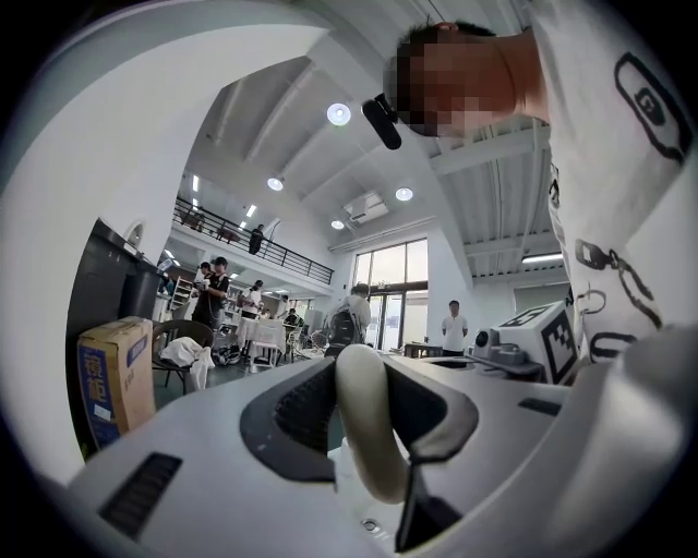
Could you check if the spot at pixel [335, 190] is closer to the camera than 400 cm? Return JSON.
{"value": false}
